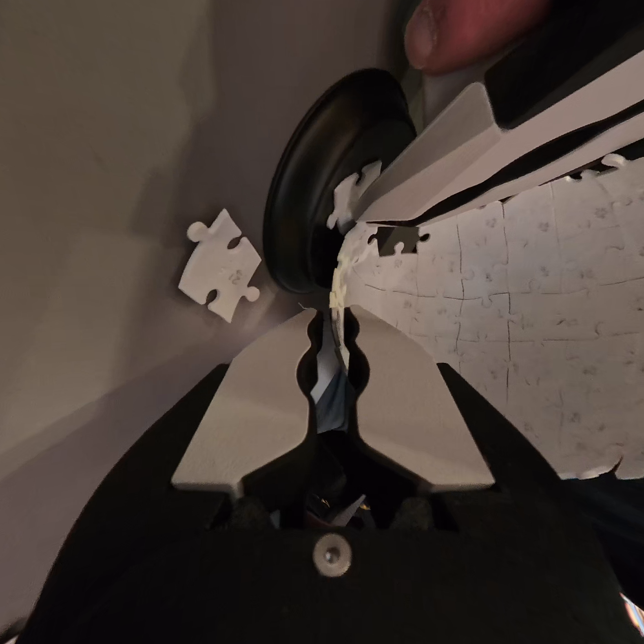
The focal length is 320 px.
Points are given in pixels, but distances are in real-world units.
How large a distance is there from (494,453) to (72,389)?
0.363ft

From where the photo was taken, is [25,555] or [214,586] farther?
[25,555]

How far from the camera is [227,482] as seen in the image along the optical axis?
0.062m

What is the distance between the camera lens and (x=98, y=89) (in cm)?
6.1

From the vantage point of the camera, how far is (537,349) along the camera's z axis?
5.42 inches

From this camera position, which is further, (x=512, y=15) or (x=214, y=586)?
(x=512, y=15)

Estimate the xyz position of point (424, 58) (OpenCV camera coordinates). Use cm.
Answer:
(2.8, -7.1, 8.8)

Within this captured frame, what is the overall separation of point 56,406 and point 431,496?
10.1 centimetres

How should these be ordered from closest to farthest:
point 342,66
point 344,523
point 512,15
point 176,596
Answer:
point 176,596 < point 512,15 < point 342,66 < point 344,523

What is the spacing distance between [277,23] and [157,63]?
3.2 centimetres

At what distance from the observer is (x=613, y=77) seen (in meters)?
0.064

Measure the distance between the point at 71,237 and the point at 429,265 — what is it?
0.145 meters

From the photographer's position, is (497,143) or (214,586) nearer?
(214,586)

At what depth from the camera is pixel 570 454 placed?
0.112 meters

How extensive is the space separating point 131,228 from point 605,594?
11.5cm

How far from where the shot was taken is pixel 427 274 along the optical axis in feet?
0.541

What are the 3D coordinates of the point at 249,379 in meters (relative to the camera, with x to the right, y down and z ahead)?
(-0.020, 0.017, 0.088)

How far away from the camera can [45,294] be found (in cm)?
7.3

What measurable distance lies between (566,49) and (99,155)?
0.093 meters

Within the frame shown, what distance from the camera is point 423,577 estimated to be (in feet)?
0.144

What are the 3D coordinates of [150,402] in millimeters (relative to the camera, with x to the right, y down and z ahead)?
(-63, 31, 119)

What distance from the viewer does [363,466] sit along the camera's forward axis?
68 mm

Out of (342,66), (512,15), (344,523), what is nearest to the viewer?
(512,15)
